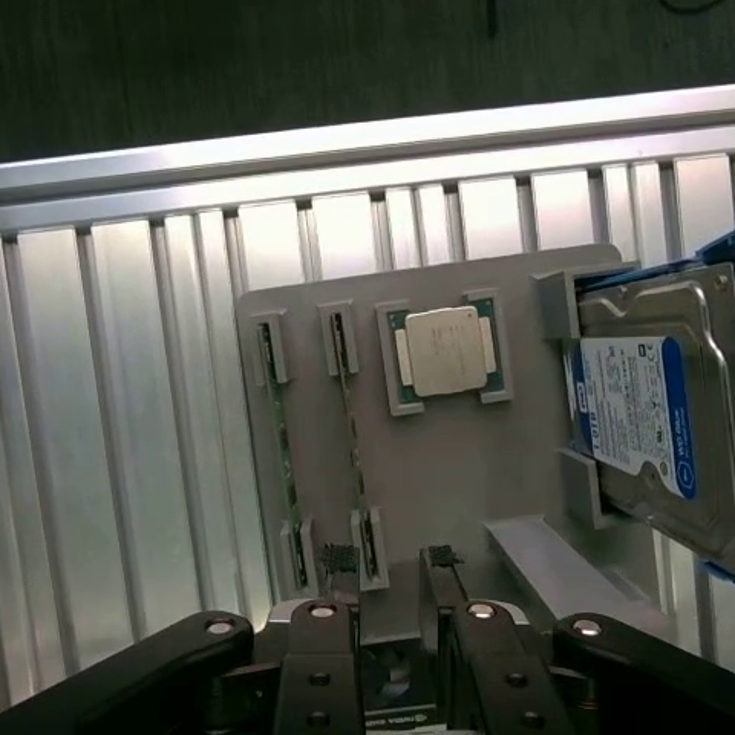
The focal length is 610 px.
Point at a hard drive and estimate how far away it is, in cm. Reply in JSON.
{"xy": [694, 432], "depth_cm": 20.4}
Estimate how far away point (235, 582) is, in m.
0.333
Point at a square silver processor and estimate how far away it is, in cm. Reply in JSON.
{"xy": [446, 340], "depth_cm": 30.8}
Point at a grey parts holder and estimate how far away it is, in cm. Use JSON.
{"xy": [452, 466], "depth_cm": 32.5}
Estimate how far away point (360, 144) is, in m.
0.324
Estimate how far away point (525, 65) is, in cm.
118.1
